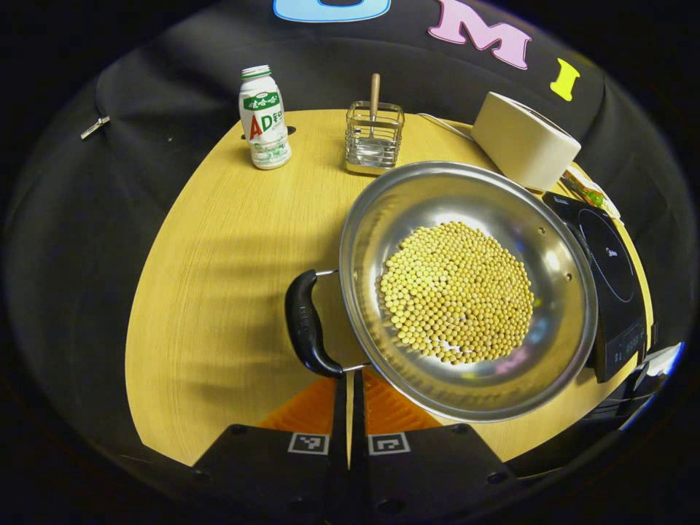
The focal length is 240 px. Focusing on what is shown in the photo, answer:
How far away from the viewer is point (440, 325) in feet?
0.650

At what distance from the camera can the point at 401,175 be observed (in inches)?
8.37

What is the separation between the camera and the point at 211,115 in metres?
0.427

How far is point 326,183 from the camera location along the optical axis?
0.996ft

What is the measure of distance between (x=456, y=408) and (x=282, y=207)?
0.293 metres

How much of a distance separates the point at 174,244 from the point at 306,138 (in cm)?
31.4

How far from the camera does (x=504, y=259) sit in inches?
9.44

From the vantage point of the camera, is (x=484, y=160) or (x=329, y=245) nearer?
(x=329, y=245)

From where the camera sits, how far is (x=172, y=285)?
207 mm

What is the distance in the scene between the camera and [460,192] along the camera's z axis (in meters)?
0.245

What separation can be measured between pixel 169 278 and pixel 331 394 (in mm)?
233

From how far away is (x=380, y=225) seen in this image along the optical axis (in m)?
0.223

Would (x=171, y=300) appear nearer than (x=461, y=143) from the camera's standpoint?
Yes

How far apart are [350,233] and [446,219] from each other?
151 mm

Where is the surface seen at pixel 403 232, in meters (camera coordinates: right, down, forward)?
(0.058, -0.036, 0.244)

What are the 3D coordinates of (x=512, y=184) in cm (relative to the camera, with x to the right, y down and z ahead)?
(20.0, -10.9, 22.0)

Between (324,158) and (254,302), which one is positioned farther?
(324,158)

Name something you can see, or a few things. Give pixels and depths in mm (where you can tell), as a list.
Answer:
- boxy white toaster (525,140): 264 mm
- wire holder (374,135)
- bottle (264,119): 238 mm
- flat black induction cooktop (605,262)
- counter (226,248): 239 mm
- pot (467,288): 219 mm
